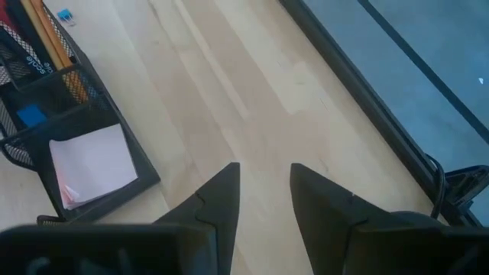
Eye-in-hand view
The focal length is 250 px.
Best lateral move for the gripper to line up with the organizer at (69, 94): left.
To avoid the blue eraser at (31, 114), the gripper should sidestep right.
